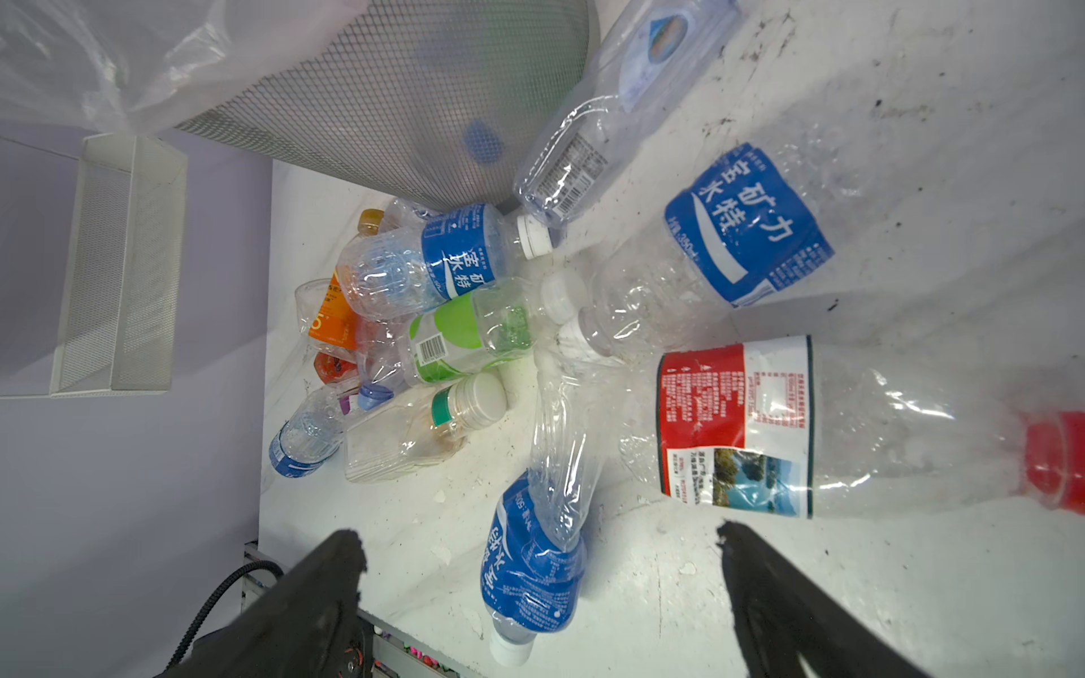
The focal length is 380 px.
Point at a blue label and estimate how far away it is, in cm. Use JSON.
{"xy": [740, 222], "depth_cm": 16.2}
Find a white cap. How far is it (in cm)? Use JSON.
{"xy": [537, 243], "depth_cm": 28.4}
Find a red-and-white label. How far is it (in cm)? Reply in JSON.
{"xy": [736, 403], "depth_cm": 17.4}
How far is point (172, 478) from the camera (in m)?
0.596
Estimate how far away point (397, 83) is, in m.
0.195
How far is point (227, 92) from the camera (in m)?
0.154
